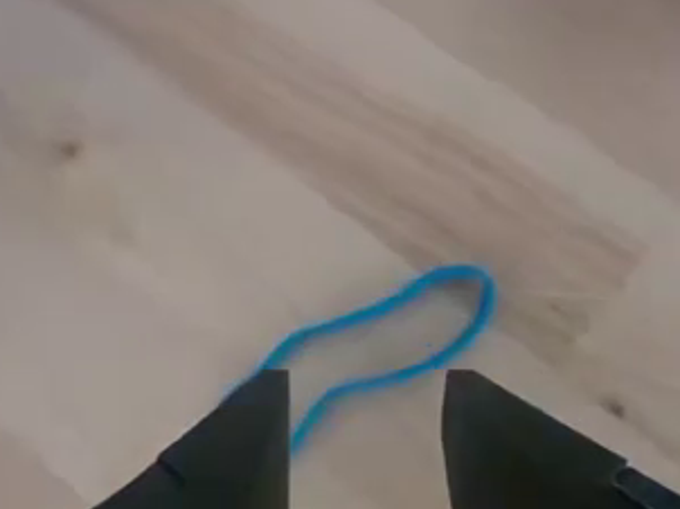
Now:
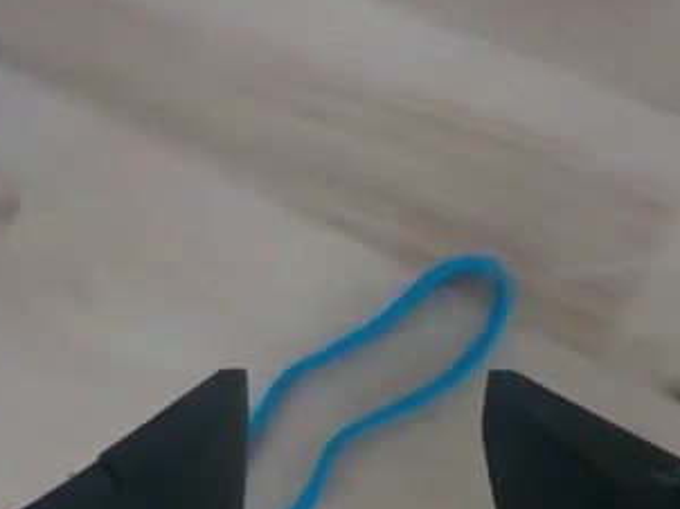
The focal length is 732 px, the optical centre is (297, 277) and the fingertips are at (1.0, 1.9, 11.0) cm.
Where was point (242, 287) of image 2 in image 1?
[269, 255]
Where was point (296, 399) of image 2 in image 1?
[300, 357]
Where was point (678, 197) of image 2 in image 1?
[645, 251]
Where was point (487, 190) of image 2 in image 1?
[490, 214]
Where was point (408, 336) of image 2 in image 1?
[403, 321]
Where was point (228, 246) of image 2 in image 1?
[263, 219]
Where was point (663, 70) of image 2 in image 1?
[649, 148]
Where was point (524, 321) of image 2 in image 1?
[502, 326]
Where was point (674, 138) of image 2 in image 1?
[649, 204]
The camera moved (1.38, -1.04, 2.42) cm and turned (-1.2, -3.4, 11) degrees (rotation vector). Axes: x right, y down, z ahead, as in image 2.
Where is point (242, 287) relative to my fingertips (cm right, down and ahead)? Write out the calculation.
Match in image 1: (269, 255)
Lens distortion: small
With the camera's turn undone = (269, 255) rotated by (1.2, 3.4, -11) degrees = (307, 241)
Parallax in x = 307 - 242 = 65 px
Pixels from centre = 307 - 297 = 10 px
Depth = (focal length × move right - pixels from centre × move ahead) / parallax = (732 × 1.38 - 10 × 2.42) / 65 = (1010.16 - 24.2) / 65 = 985.96 / 65 = 15.2 cm
Right of the camera = (x - centre x) × depth / focal length = (242 - 297) × 15.2 / 732 = -1.1 cm
Down from the camera = (y - centre y) × depth / focal length = (287 - 277) × 15.2 / 732 = 0.2 cm
From the fingertips = (right, down, depth) - fingertips = (-1.1, 0.2, 15.2) - (1.0, 1.9, 11.0) = (-2.1, -1.7, 4.2) cm
Would closing now pinch that exact spot? no
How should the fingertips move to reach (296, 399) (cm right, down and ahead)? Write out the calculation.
Match in image 1: (300, 357)
Lens distortion: small
With the camera's turn undone = (300, 357) rotated by (1.2, 3.4, -11) degrees = (357, 336)
Parallax in y = 336 - 399 = -63 px
Pixels from centre = 336 - 277 = 59 px
Depth = (focal length × move down - pixels from centre × move ahead) / parallax = (732 × (-1.04) - 59 × 2.42) / (-63) = (-761.28 - 142.78) / (-63) = -904.06 / (-63) = 14.4 cm
Right of the camera = (x - centre x) × depth / focal length = (296 - 297) × 14.4 / 732 = 0.0 cm
Down from the camera = (y - centre y) × depth / focal length = (399 - 277) × 14.4 / 732 = 2.4 cm
From the fingertips = (right, down, depth) - fingertips = (0.0, 2.4, 14.4) - (1.0, 1.9, 11.0) = (-1.0, 0.5, 3.4) cm
Would closing now pinch that exact spot? no
